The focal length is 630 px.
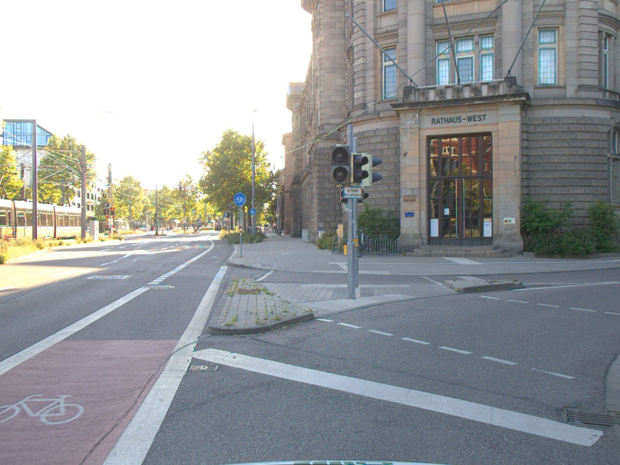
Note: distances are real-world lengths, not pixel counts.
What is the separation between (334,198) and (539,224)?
49.6 feet

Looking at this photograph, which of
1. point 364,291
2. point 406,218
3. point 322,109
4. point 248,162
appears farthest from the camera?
point 248,162

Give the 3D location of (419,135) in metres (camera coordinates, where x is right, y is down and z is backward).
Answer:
(5.27, -4.44, -30.08)

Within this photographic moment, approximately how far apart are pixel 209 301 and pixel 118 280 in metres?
6.13

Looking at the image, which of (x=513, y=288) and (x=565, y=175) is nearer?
(x=513, y=288)

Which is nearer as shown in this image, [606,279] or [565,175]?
[606,279]

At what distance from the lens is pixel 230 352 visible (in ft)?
25.1

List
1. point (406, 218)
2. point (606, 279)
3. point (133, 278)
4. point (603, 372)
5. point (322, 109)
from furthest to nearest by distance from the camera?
point (322, 109), point (406, 218), point (133, 278), point (606, 279), point (603, 372)

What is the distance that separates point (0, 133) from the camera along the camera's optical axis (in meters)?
72.0

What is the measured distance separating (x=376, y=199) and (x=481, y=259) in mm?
7364

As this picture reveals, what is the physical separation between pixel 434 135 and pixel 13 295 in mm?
21068

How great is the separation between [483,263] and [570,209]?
678 centimetres

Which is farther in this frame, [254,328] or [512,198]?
[512,198]

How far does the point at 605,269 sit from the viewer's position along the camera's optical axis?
22.2m

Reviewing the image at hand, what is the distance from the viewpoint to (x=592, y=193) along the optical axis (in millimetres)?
29441

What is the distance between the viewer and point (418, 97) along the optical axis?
3010 centimetres

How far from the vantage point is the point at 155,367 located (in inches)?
266

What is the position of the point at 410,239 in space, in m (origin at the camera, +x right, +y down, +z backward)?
(4.85, 0.32, -30.02)

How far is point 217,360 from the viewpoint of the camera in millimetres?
7220

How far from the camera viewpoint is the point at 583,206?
2928cm

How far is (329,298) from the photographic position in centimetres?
1310

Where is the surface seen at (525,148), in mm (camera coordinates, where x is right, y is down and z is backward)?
(10021, -3739, -29106)

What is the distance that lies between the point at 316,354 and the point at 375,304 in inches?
185
